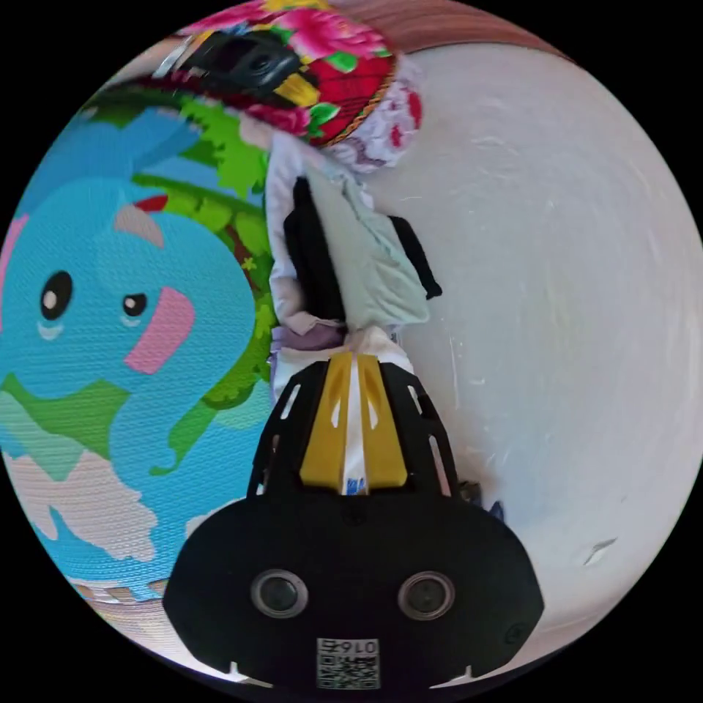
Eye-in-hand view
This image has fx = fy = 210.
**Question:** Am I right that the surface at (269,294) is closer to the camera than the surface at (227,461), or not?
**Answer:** No.

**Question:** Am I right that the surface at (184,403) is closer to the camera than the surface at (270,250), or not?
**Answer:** Yes.

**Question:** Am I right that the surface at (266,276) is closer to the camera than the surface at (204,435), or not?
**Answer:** No.

